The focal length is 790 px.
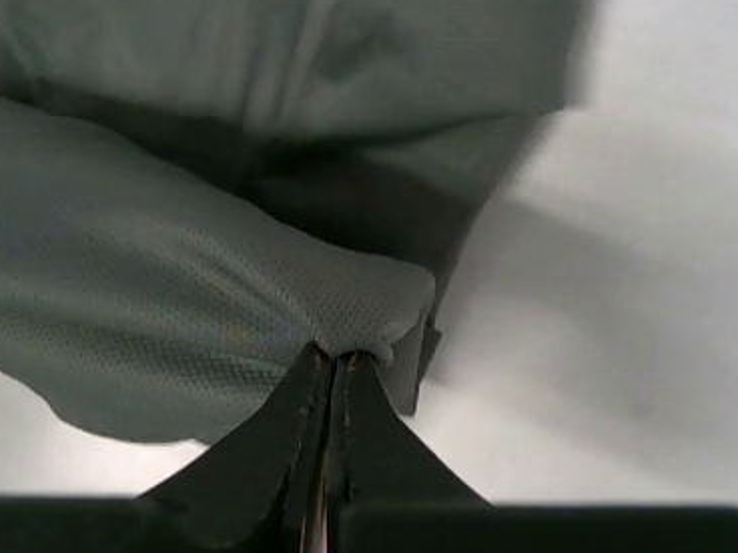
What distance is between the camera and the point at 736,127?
0.209m

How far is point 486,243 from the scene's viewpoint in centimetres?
25.4

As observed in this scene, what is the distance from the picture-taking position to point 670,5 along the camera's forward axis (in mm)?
204

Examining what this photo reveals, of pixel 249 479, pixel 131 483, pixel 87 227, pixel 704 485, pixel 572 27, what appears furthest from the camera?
pixel 131 483

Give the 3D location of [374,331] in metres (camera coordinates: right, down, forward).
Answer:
(0.001, 0.011, 0.150)

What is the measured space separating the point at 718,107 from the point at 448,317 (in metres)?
0.109

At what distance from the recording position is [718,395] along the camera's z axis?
242mm

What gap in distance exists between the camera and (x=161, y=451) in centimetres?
36.7

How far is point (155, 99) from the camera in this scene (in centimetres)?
27.8

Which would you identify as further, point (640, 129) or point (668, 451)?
point (668, 451)

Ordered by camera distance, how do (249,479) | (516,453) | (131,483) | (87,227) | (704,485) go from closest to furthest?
(249,479) < (87,227) < (704,485) < (516,453) < (131,483)

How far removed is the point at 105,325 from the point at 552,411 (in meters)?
0.163

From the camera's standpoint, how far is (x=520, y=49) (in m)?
0.223

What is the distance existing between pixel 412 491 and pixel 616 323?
0.601ft

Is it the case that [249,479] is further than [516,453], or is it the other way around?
[516,453]

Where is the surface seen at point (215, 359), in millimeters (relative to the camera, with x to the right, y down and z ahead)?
(-31, 17, 158)

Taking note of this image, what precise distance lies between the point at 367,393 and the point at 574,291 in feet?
0.495

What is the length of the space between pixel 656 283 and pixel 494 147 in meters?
0.064

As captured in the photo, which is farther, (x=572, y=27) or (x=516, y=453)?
(x=516, y=453)

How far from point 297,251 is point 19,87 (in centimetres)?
19.1

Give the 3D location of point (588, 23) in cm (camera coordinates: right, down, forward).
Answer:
(6.0, -6.9, 21.4)

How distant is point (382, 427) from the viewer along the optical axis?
0.099 m

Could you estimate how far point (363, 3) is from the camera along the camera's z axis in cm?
23.4
